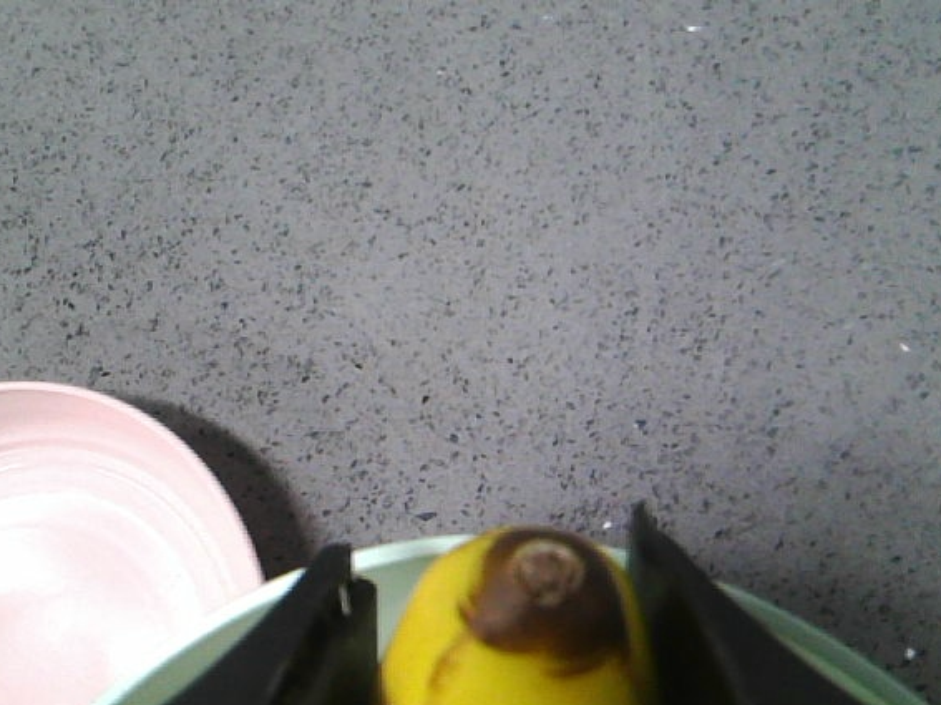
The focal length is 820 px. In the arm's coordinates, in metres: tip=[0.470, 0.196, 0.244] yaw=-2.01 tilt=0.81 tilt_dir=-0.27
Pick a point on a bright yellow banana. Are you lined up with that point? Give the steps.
Bright yellow banana: at (516, 670)
Where the gripper would land if it went straight down: (502, 603)
Error right in the image ≈ 0.008 m
Error up in the image ≈ -0.012 m
Image right, in the arm's axes = (cos(yaw), sin(yaw)) = (cos(-2.01), sin(-2.01)) = (-0.425, -0.905)
Image up, in the arm's axes = (-sin(yaw), cos(yaw)) = (0.905, -0.425)
Move = error right * image right + error up * image up = 0.008 * (-0.425, -0.905) + (-0.012) * (0.905, -0.425) = (-0.014, -0.002) m
Target = tip + move = (0.470, 0.196) + (-0.014, -0.002) = (0.456, 0.194) m
Length of the move = sqrt((-0.014)^2 + (-0.002)^2) = 0.014 m
Lined up (within 0.02 m)? 0.014 < 0.02, so yes
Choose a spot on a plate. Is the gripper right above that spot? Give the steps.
Plate: at (100, 539)
Where the gripper would land if it went straight down: (502, 603)
Error right in the image ≈ -0.144 m
Error up in the image ≈ 0.044 m
Image right, in the arm's axes = (cos(yaw), sin(yaw)) = (cos(-2.01), sin(-2.01)) = (-0.425, -0.905)
Image up, in the arm's axes = (-sin(yaw), cos(yaw)) = (0.905, -0.425)
Move = error right * image right + error up * image up = -0.144 * (-0.425, -0.905) + 0.044 * (0.905, -0.425) = (0.101, 0.112) m
Target = tip + move = (0.470, 0.196) + (0.101, 0.112) = (0.571, 0.308) m
Length of the move = sqrt(0.101^2 + 0.112^2) = 0.151 m
Lined up (within 0.02 m)? 0.151 >= 0.02, so no
